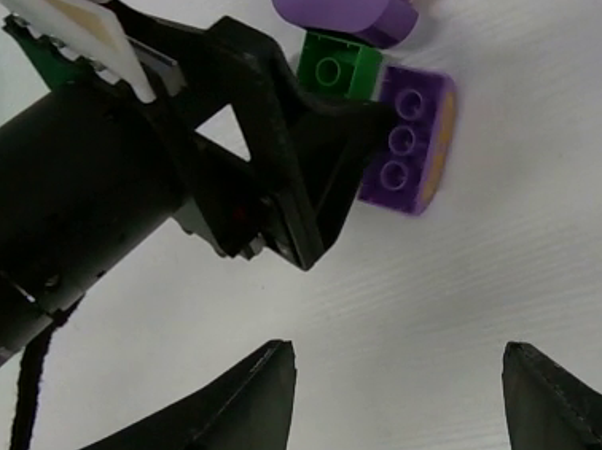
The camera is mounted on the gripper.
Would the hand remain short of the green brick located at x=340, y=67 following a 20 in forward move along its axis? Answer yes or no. no
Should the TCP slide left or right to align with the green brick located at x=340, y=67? left
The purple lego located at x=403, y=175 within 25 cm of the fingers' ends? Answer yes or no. yes
